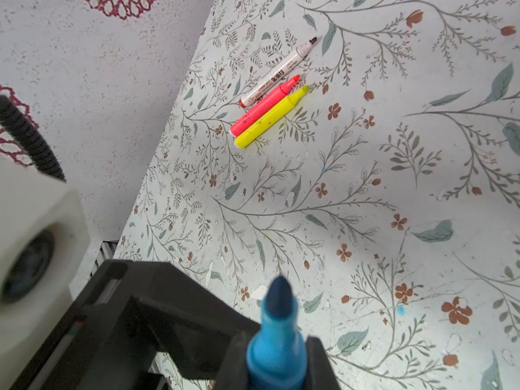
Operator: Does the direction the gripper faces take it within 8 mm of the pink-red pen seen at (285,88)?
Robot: no
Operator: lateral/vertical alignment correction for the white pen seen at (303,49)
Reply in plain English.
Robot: Approximately 35 mm right and 51 mm up.
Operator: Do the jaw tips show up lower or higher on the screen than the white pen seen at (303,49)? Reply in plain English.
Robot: In the picture, the jaw tips appear lower than the white pen seen at (303,49).
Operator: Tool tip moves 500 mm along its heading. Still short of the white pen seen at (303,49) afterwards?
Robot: no
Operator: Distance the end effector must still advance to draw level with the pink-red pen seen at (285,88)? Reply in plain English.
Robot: Looks like 317 mm.
